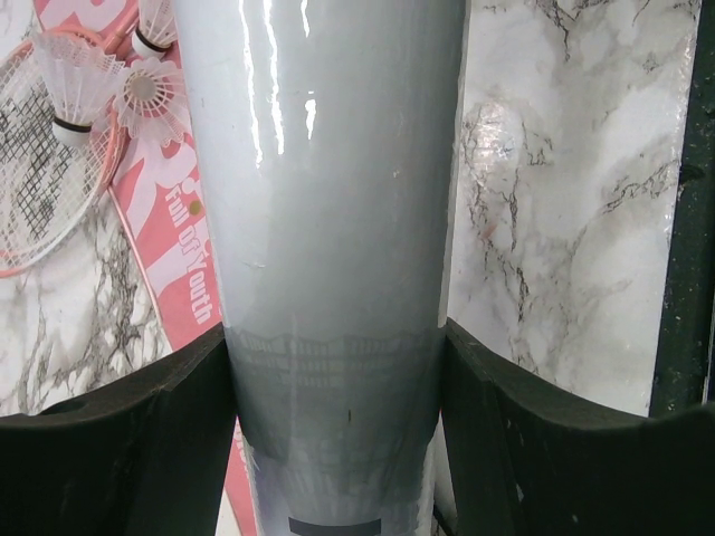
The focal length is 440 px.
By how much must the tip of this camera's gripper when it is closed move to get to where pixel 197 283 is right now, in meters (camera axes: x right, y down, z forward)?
(-0.114, -0.012, 0.173)

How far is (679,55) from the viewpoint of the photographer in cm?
22.6

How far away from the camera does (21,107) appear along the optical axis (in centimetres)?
47.0

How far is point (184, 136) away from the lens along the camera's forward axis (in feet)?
1.135

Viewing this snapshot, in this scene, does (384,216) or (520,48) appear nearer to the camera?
(384,216)

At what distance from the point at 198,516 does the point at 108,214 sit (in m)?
0.367

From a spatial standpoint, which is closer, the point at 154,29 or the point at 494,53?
the point at 494,53

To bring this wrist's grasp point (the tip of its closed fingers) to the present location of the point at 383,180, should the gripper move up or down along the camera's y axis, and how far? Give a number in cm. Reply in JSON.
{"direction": "up", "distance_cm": 3.7}

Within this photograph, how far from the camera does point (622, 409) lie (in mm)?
222

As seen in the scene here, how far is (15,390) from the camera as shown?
1.411ft

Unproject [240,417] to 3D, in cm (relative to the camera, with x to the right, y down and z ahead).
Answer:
(-3.3, 4.0, 12.1)

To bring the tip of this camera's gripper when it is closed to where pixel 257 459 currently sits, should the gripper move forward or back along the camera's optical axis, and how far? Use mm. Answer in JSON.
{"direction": "back", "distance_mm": 32}

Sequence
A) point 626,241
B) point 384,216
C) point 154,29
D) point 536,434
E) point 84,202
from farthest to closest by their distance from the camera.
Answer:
1. point 84,202
2. point 154,29
3. point 626,241
4. point 384,216
5. point 536,434

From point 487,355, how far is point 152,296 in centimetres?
30.9

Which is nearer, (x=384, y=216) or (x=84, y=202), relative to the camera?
(x=384, y=216)

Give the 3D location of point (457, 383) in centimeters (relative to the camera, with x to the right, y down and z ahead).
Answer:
(2.5, 2.9, 11.3)

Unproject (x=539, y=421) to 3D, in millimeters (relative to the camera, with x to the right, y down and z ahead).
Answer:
(27, 22, 65)

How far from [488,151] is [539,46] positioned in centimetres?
6.7

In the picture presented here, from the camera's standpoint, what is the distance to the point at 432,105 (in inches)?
3.33

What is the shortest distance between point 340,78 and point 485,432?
7.4cm

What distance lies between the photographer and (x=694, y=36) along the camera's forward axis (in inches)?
8.83

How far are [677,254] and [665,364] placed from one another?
0.185 ft

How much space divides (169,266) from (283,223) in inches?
11.29

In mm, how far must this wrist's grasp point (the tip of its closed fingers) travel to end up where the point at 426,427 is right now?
46

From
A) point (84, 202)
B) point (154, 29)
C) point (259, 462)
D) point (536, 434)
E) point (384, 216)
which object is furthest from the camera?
point (84, 202)

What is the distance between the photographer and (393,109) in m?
0.080

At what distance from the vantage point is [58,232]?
42.4 cm
